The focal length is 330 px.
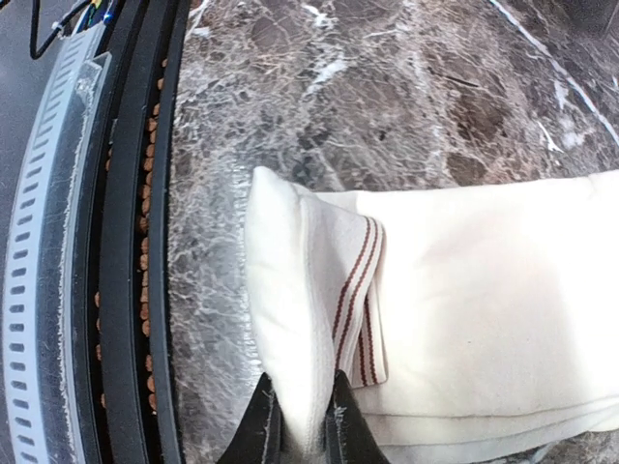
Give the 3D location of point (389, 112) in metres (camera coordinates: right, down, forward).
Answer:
(0.039, -0.052, 0.136)

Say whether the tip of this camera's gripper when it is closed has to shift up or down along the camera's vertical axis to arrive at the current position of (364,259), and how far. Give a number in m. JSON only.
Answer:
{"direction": "up", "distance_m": 0.043}

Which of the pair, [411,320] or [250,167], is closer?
[411,320]

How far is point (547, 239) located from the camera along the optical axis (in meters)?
0.105

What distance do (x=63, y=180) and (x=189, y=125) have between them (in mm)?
84

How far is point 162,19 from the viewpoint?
18.8 centimetres

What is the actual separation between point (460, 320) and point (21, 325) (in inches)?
8.45

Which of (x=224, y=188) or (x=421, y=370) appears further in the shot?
(x=224, y=188)

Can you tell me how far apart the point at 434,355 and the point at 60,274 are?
17.3cm

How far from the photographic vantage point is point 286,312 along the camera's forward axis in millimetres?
79

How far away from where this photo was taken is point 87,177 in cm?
15.4

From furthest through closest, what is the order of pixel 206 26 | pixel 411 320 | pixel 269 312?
1. pixel 206 26
2. pixel 411 320
3. pixel 269 312

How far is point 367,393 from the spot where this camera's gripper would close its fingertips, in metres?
0.023

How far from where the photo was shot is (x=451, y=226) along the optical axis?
0.364 feet

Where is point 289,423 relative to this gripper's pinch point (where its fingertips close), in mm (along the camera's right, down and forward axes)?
(-3, -7, -24)

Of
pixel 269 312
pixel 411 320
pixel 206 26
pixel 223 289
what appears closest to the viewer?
pixel 269 312

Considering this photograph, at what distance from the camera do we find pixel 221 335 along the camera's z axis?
12.0cm

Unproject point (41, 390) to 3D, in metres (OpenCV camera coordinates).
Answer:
(-0.135, 0.082, 0.122)

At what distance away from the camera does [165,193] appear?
143 mm

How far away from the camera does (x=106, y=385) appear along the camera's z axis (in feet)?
0.396

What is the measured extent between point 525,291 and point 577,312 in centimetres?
2.7

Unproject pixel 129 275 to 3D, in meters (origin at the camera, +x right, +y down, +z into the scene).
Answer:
(-0.077, 0.019, 0.134)

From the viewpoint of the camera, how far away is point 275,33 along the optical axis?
163mm

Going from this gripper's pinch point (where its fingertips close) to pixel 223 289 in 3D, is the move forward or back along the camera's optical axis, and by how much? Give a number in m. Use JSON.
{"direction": "forward", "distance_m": 0.032}

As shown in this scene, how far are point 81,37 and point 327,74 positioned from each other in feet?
0.731

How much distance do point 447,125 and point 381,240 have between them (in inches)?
2.53
